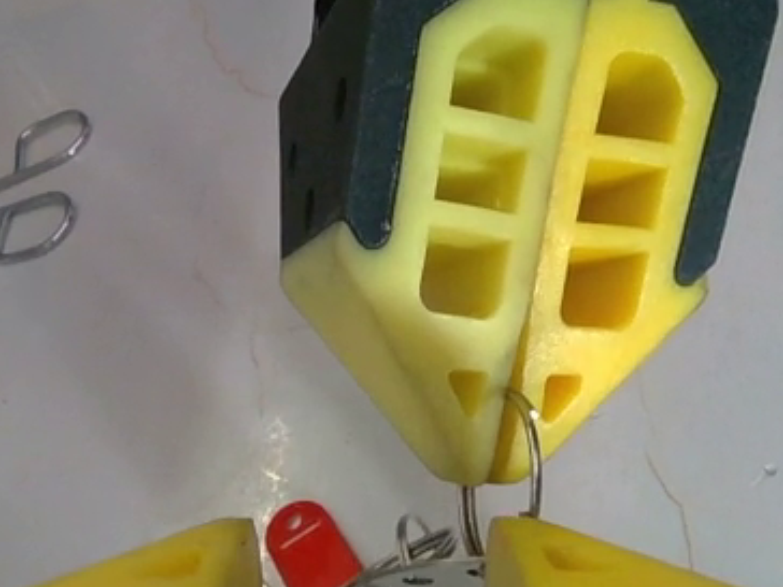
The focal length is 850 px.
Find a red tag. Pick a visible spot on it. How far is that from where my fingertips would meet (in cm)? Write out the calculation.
Where the fingertips would meet: at (372, 562), depth ≈ 9.4 cm
Red tag: at (308, 557), depth ≈ 25.7 cm
Forward = object depth - fingertip depth = 25.7 - 9.4 = 16.3 cm
Right of the fingertips ≈ -1.7 cm
Down from the fingertips ≈ 5.9 cm
Straight-line distance = √(forward² + right² + down²) = √(16.3² + (-1.7)² + 5.9²) = 17.4 cm
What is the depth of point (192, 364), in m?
0.330
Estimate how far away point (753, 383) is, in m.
0.247
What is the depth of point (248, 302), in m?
0.341
